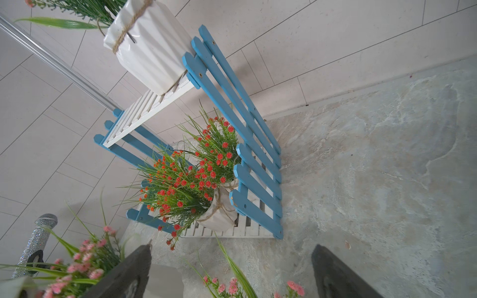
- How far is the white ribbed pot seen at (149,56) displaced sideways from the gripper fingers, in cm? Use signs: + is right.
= -10.1
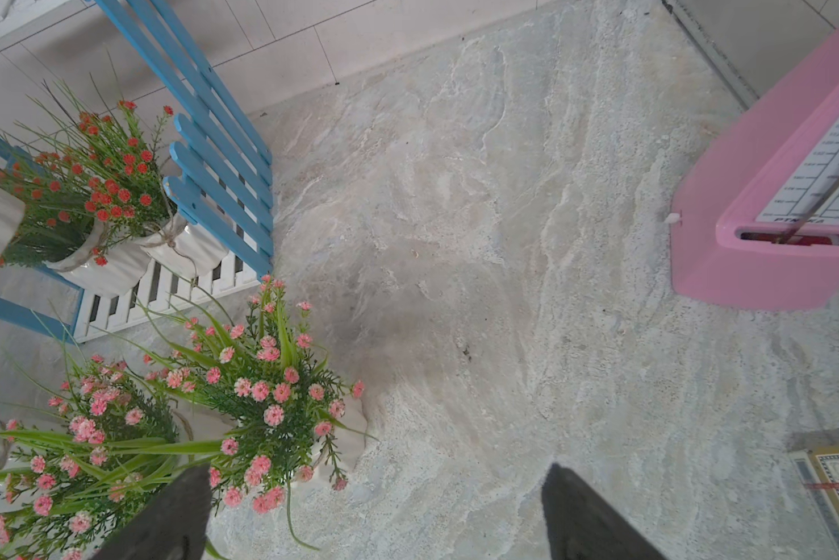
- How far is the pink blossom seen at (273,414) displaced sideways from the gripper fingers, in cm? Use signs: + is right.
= -6.1
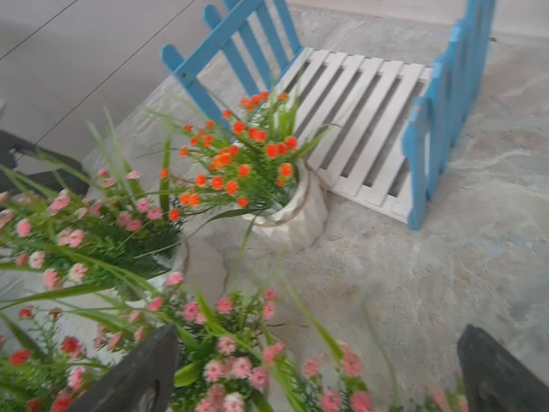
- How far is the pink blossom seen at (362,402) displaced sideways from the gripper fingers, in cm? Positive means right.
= 2.0
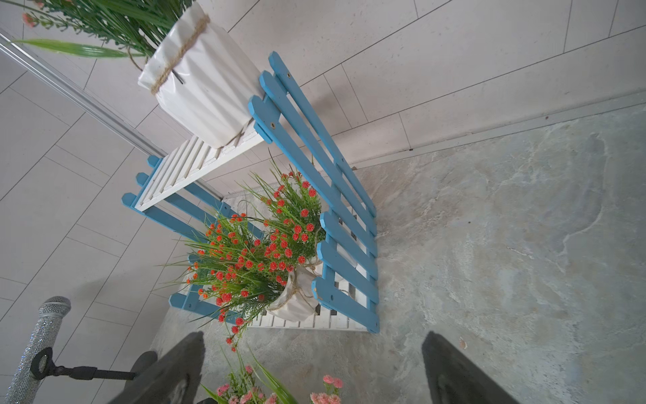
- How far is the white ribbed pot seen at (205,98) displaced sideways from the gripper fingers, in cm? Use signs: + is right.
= -9.8
